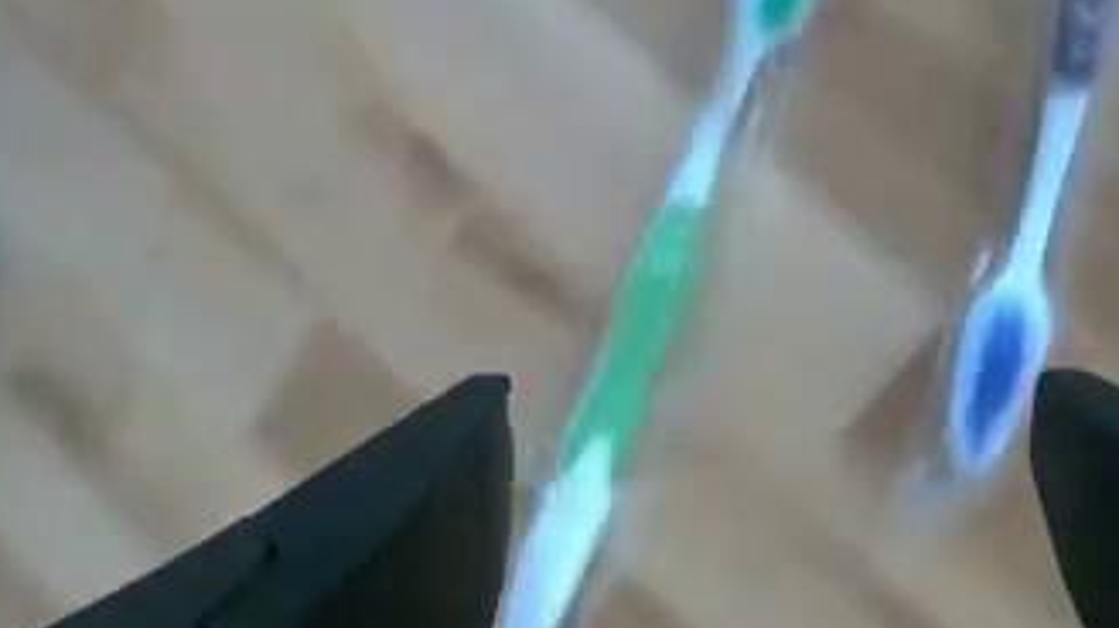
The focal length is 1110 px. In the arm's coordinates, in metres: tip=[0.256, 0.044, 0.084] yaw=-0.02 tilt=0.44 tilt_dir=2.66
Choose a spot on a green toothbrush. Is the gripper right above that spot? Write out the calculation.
Green toothbrush: pixel (673, 274)
Spot straight below the gripper: (957, 242)
Gap right in the image ≈ -0.053 m
Gap up in the image ≈ -0.009 m
Image right, in the arm's axes = (cos(yaw), sin(yaw)) = (cos(-0.02), sin(-0.02)) = (1.000, -0.020)
Image up, in the arm's axes = (-sin(yaw), cos(yaw)) = (0.020, 1.000)
Move = gap right * image right + gap up * image up = -0.053 * (1.000, -0.020) + (-0.009) * (0.020, 1.000) = (-0.053, -0.008) m
Goal = tip + move = (0.256, 0.044) + (-0.053, -0.008) = (0.203, 0.036) m
Distance to move = sqrt((-0.053)^2 + (-0.008)^2) = 0.054 m
Lined up (within 0.02 m)? 0.054 >= 0.02, so no
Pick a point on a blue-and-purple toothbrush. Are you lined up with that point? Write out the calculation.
Blue-and-purple toothbrush: pixel (1076, 18)
Spot straight below the gripper: (957, 242)
Gap right in the image ≈ 0.017 m
Gap up in the image ≈ 0.038 m
Image right, in the arm's axes = (cos(yaw), sin(yaw)) = (cos(-0.02), sin(-0.02)) = (1.000, -0.020)
Image up, in the arm's axes = (-sin(yaw), cos(yaw)) = (0.020, 1.000)
Move = gap right * image right + gap up * image up = 0.017 * (1.000, -0.020) + 0.038 * (0.020, 1.000) = (0.018, 0.038) m
Goal = tip + move = (0.256, 0.044) + (0.018, 0.038) = (0.274, 0.082) m
Distance to move = sqrt(0.018^2 + 0.038^2) = 0.042 m
Lined up (within 0.02 m)? 0.042 >= 0.02, so no
